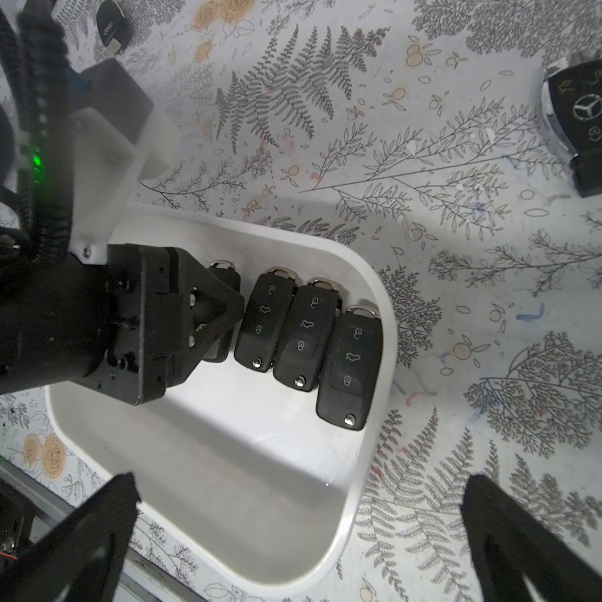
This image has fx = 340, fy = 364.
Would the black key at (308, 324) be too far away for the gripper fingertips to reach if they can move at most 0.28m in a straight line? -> no
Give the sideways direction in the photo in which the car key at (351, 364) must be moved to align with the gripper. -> left
